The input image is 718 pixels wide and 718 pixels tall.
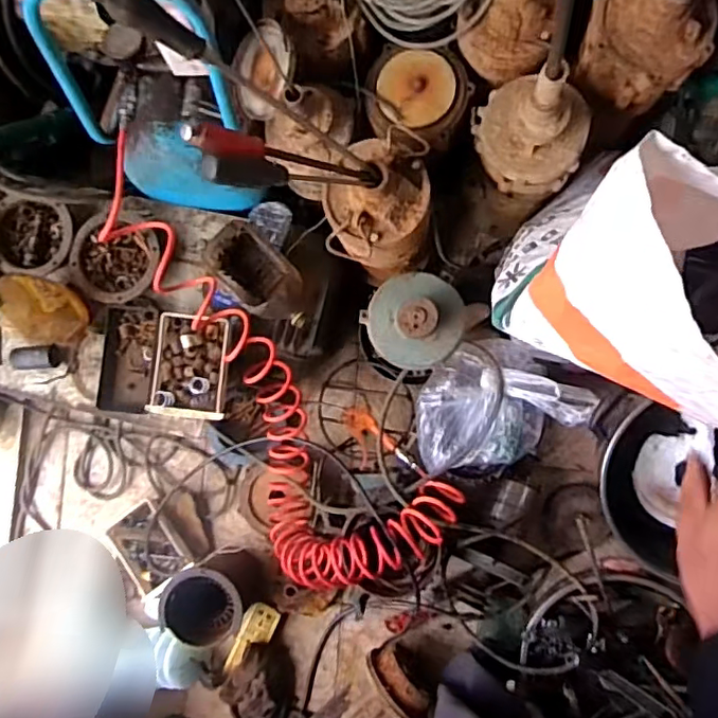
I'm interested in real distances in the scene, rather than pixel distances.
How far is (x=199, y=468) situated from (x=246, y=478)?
4.55 inches

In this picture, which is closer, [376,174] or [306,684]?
[376,174]

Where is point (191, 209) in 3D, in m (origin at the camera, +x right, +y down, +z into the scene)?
(-0.290, -0.259, 1.059)

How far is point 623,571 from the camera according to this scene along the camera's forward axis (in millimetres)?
1026

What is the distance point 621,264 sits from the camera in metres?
0.53

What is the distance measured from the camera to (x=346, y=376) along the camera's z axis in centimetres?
124.2

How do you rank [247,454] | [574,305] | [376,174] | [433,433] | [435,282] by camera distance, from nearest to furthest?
[574,305]
[376,174]
[435,282]
[433,433]
[247,454]

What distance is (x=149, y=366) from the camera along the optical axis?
40.82 inches

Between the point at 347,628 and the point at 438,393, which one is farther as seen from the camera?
the point at 347,628

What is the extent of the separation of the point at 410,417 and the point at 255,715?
66.0 centimetres

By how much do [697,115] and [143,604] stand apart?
1.36 m

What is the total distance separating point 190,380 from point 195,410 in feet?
0.17

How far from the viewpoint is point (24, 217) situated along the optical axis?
102.8cm

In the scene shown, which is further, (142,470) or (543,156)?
(142,470)

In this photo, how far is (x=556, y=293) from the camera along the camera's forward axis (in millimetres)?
630

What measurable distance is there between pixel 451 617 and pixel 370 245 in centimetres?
76.6

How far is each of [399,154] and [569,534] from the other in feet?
2.50

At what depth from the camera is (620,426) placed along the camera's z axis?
3.063 feet

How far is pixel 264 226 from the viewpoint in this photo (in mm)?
1037

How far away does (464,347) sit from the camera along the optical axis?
104.3 cm

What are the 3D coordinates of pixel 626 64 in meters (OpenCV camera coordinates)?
(0.366, -0.403, 0.839)

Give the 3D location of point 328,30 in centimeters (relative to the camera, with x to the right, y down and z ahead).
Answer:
(-4.4, -47.4, 88.4)

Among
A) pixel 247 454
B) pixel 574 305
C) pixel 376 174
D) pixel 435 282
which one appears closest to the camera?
pixel 574 305
